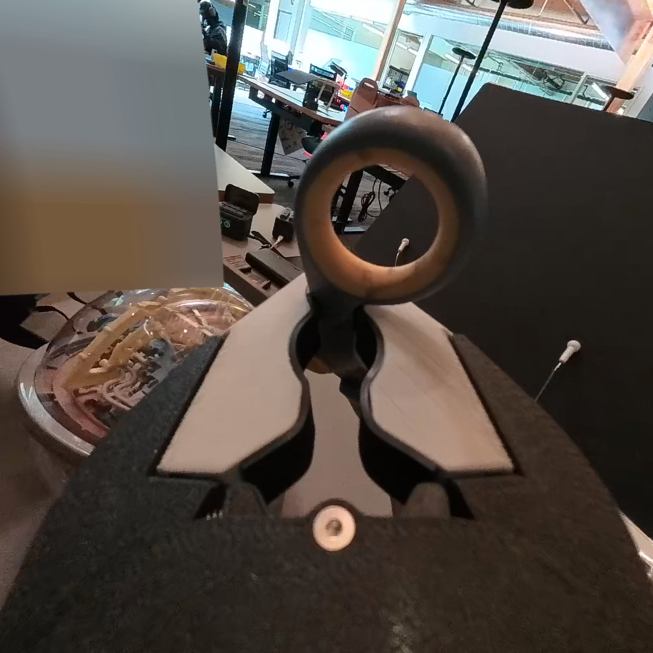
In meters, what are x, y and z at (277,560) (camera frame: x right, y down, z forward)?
(-0.006, 0.031, 0.051)

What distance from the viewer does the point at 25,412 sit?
241 millimetres

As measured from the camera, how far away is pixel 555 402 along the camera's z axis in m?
0.324

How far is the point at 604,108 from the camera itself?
4161 mm

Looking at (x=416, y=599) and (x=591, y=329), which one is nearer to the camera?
(x=416, y=599)

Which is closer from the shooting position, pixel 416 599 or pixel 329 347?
pixel 416 599

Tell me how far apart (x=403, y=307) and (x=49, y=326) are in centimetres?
33.4

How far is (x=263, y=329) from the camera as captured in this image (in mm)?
99

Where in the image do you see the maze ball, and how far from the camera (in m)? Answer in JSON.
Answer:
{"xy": [126, 356], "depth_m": 0.266}

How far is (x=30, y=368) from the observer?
265 millimetres

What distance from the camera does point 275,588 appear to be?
0.049 meters

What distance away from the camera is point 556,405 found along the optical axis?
32.3cm

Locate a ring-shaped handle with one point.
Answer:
(389, 204)

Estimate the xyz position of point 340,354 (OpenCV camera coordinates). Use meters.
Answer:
(0.005, 0.009, 0.124)

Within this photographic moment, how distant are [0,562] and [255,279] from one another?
1.474 feet

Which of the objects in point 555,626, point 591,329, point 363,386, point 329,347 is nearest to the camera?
point 555,626

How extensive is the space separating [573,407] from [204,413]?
13.66 inches

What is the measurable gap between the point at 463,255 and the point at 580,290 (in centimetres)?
32.6

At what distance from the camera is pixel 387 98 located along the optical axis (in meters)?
2.078

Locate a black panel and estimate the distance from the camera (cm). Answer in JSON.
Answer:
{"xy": [610, 269], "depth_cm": 31.3}
